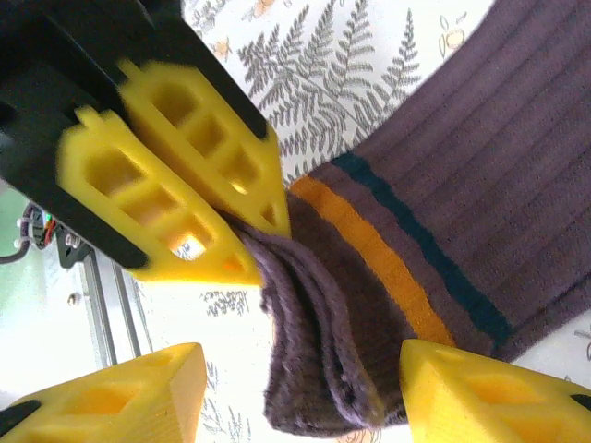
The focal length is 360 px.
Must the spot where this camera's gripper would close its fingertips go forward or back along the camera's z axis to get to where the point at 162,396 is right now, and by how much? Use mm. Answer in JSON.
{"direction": "back", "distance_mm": 26}

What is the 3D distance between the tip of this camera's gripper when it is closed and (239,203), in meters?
0.044

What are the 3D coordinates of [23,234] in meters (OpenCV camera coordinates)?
(-0.289, 0.014, 0.375)

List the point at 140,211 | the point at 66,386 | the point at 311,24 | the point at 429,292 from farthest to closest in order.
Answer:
the point at 311,24 > the point at 429,292 > the point at 140,211 > the point at 66,386

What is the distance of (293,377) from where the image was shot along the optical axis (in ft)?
0.277

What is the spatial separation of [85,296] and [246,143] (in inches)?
10.54

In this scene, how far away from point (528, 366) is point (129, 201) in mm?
129

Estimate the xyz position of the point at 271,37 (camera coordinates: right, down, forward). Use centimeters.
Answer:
(-1.6, -10.8, 21.1)

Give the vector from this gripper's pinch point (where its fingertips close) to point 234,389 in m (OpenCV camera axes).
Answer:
(-0.035, 0.052, 0.093)

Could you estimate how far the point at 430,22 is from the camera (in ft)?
0.501

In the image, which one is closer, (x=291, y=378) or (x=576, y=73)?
(x=291, y=378)

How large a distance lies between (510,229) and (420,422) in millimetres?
76

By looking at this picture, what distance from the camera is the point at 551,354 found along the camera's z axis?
0.366 feet

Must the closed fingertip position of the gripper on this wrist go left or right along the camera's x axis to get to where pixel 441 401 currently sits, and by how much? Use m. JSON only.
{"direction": "right", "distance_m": 0.026}

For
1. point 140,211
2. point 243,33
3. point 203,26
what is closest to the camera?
point 140,211

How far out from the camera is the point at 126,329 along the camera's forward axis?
25.5 centimetres

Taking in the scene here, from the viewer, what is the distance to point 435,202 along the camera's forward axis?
0.139 meters

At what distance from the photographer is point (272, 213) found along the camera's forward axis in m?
0.106

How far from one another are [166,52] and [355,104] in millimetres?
100

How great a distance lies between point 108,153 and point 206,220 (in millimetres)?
27

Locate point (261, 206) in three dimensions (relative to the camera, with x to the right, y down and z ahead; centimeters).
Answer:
(-1.0, -0.4, 10.3)

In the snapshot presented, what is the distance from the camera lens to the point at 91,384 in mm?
70

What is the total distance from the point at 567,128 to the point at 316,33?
0.420 ft

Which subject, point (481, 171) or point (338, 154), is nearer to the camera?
point (481, 171)

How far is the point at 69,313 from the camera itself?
1.014 feet

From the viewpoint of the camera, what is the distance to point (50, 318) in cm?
33.0

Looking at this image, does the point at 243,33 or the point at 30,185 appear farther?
the point at 243,33
